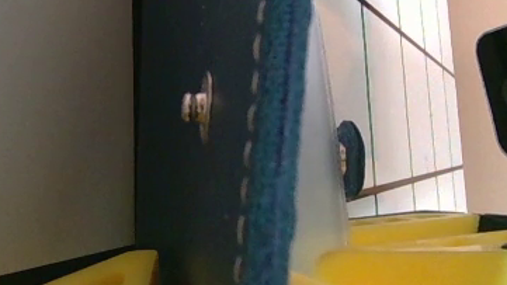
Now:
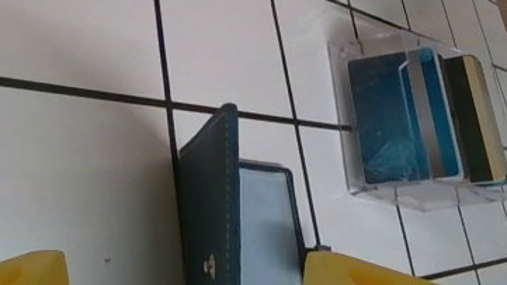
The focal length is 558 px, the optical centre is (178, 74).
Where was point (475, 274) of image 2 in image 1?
[411, 192]
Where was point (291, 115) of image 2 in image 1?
out of view
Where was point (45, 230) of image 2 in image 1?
out of view
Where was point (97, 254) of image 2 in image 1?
out of view
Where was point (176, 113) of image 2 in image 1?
out of view
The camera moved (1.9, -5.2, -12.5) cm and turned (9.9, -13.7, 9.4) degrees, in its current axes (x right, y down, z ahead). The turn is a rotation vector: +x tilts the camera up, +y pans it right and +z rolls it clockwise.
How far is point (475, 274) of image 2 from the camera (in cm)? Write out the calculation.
Match in image 1: (411, 192)
Lens distortion: small
Corrected for the turn = (411, 192) rotated by (-9.9, 13.7, -9.4) degrees = (637, 263)
Parallax in x = 637 - 475 = 162 px
Pixels from centre = 637 - 178 = 459 px
Depth = (focal length * move right - pixels from centre * move ahead) / parallax = (558 * 1.9 - 459 * (-12.5)) / 162 = (1060.2 - (-5737.5)) / 162 = 6797.7 / 162 = 42.0 cm
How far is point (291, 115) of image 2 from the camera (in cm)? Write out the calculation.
Match in image 1: out of view, so can't triangulate
Estimated depth: about 33.1 cm
